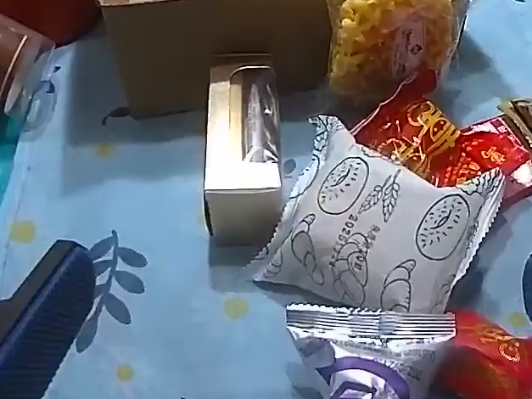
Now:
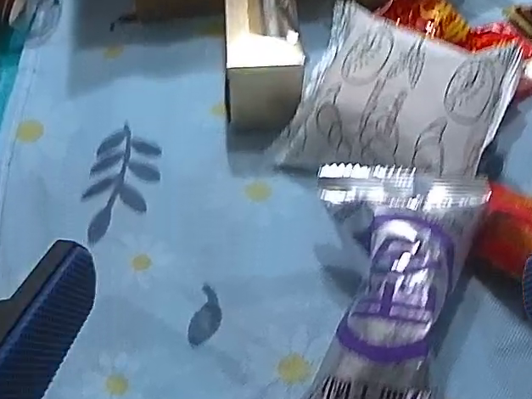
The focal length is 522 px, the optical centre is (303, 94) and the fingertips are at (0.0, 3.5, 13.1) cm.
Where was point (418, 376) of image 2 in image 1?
out of view
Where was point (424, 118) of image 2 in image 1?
[395, 256]
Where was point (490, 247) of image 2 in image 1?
[455, 379]
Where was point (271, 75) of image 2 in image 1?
[249, 197]
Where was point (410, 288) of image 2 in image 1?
out of view
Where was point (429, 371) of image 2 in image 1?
out of view
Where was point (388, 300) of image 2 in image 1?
out of view
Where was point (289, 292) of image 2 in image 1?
out of view
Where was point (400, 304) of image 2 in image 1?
out of view
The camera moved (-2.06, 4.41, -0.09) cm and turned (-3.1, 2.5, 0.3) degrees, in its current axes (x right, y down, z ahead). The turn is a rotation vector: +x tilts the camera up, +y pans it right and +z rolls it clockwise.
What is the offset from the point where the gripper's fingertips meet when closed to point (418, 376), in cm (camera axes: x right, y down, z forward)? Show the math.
Same point in image 1: out of view, so can't triangulate
Estimated depth ≈ 14.1 cm
Right of the camera ≈ 3.6 cm
Down from the camera ≈ 8.7 cm
Offset = (right, down, depth) − fingertips = (3.6, 8.7, 14.1) − (0.0, 3.5, 13.1) = (3.6, 5.2, 1.0) cm
Would closing now pinch that exact spot? no
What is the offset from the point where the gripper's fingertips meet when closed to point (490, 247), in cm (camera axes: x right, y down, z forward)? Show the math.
Same point in image 1: (455, 379)
Lens distortion: too large to triangulate
Estimated depth ≈ 19.5 cm
Right of the camera ≈ 7.6 cm
Down from the camera ≈ 6.2 cm
Offset = (right, down, depth) − fingertips = (7.6, 6.2, 19.5) − (0.0, 3.5, 13.1) = (7.6, 2.7, 6.4) cm
Would closing now pinch that exact spot? no
